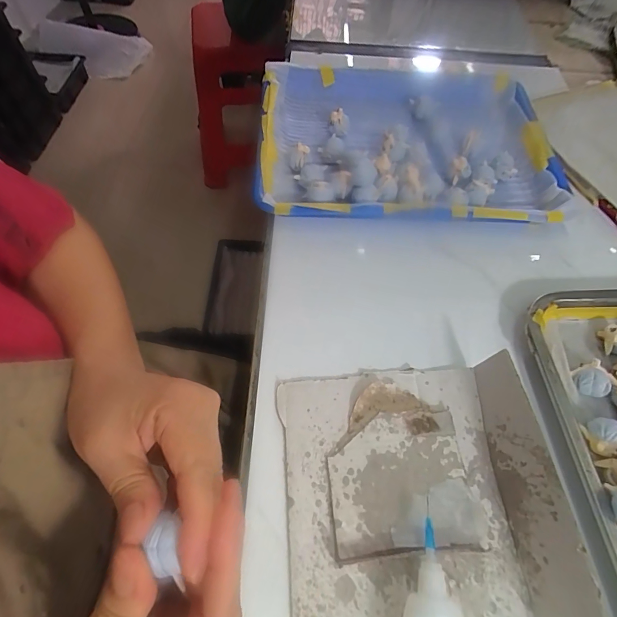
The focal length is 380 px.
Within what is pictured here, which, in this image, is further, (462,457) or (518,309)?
(518,309)

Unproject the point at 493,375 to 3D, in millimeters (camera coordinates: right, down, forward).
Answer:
(146, 53, 302)

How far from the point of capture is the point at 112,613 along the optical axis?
158 millimetres

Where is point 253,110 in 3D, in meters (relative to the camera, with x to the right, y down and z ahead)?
(-0.205, -0.742, 1.433)

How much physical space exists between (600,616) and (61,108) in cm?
207.3

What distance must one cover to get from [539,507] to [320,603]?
155mm

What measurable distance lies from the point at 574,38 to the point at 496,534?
0.800 m

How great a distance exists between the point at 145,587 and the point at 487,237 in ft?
1.252

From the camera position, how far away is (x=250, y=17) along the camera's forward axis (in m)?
1.092

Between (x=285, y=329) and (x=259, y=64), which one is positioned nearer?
(x=285, y=329)

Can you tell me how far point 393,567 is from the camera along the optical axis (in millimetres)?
255

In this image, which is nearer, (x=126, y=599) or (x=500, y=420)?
(x=126, y=599)

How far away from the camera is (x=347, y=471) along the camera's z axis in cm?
28.0

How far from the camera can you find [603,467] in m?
0.285

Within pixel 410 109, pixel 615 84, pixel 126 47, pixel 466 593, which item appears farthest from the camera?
pixel 126 47

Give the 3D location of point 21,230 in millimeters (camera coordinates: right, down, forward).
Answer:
(-201, -54, 267)

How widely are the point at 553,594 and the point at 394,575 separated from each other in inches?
3.74

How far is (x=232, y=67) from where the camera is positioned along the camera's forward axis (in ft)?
4.341

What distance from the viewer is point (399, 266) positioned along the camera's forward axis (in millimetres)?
410

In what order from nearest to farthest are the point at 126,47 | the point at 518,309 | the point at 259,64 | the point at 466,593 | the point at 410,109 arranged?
the point at 466,593 < the point at 518,309 < the point at 410,109 < the point at 259,64 < the point at 126,47

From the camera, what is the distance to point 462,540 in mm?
260

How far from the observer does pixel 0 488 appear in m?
0.183

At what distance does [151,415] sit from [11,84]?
178.2 cm
